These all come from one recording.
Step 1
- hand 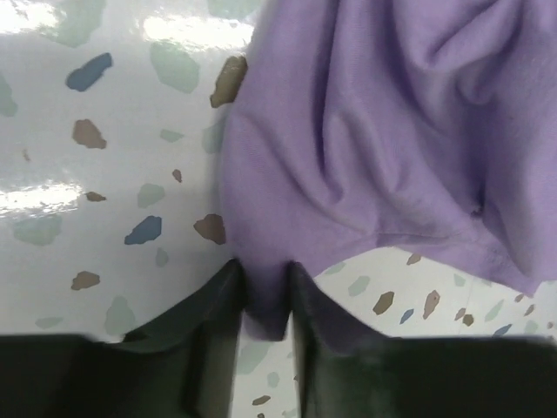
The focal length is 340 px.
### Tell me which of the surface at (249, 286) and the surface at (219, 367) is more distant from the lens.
The surface at (249, 286)

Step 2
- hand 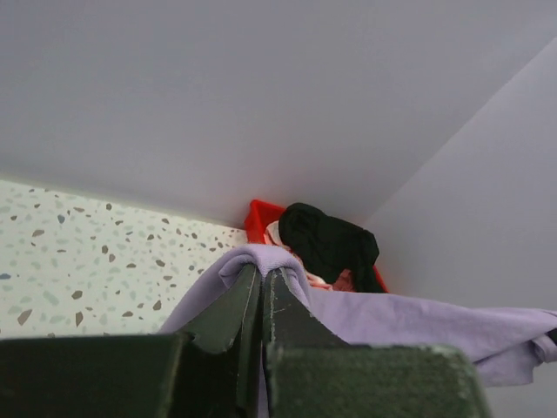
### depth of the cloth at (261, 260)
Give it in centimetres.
13.6 centimetres

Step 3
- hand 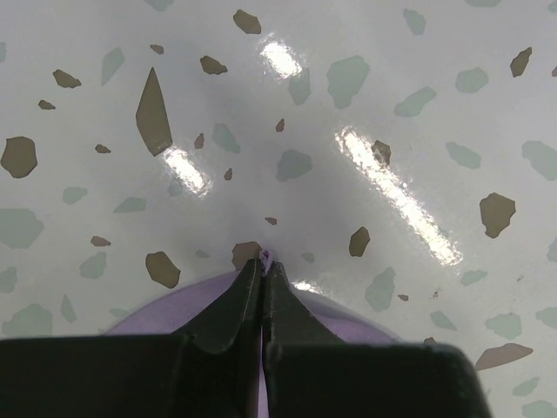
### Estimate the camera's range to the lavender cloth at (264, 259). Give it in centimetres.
14.9 centimetres

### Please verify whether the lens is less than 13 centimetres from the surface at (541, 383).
No

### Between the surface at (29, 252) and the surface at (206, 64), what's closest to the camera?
The surface at (206, 64)

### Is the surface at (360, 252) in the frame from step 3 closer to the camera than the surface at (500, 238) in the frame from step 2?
Yes

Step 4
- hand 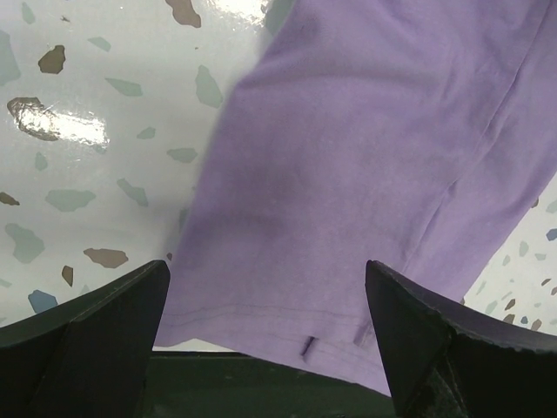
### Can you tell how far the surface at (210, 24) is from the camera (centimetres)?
14.8 centimetres

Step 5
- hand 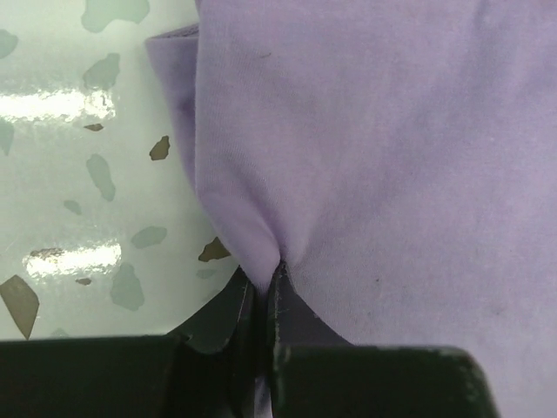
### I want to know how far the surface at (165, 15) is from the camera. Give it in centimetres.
11.7 centimetres

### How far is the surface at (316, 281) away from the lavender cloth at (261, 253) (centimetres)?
3.6 centimetres

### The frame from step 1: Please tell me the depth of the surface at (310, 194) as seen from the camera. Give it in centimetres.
13.9 centimetres

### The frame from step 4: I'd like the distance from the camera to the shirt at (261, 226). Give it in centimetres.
19.5 centimetres

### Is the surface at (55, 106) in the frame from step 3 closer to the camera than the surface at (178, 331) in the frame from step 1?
No

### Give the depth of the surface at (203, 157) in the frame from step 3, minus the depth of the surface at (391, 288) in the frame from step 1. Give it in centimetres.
-5.6 centimetres

